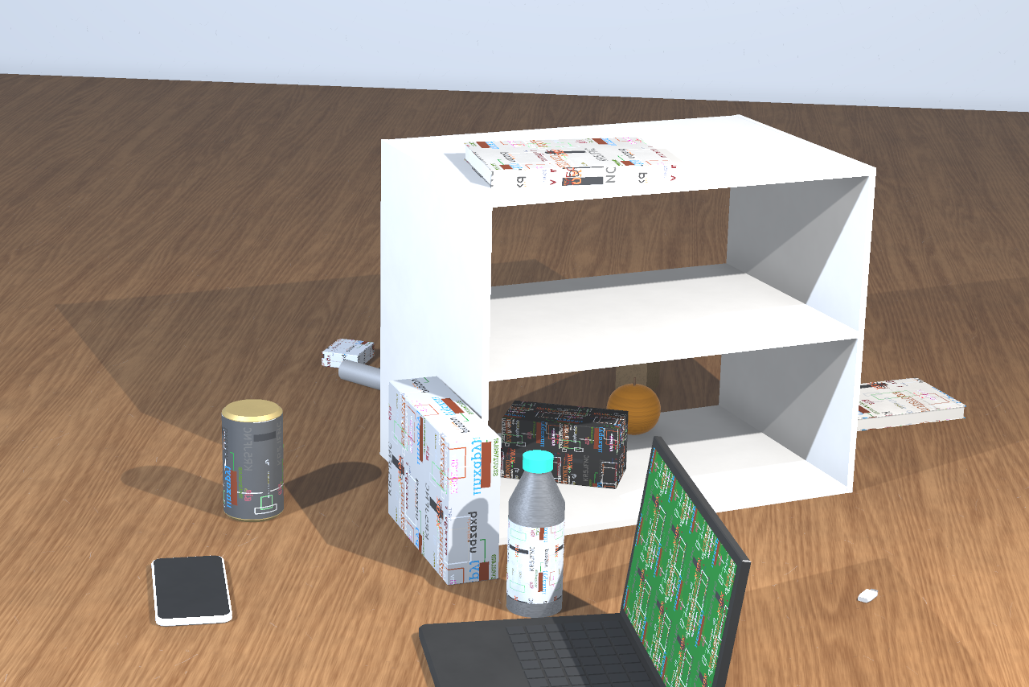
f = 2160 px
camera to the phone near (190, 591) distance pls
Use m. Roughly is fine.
2.2 m
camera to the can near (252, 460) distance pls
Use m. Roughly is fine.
2.3 m
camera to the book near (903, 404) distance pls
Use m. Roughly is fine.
2.7 m
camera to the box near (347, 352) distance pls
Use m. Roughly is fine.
2.9 m
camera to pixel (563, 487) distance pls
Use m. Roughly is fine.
2.5 m
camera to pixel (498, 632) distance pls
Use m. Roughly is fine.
2.1 m
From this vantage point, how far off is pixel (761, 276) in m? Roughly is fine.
2.6 m
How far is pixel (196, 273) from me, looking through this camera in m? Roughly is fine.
3.3 m
